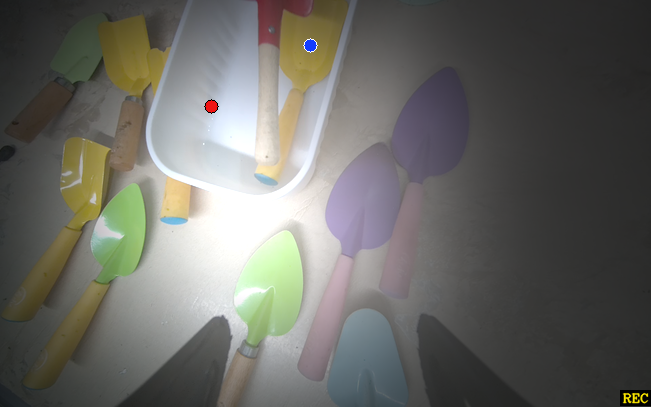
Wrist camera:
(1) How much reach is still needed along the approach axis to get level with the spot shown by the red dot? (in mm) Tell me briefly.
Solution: 237 mm.
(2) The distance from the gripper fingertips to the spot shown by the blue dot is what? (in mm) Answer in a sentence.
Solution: That's about 277 mm.
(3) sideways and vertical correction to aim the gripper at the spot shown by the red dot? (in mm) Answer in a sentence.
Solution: Translate 137 mm left and 60 mm up.
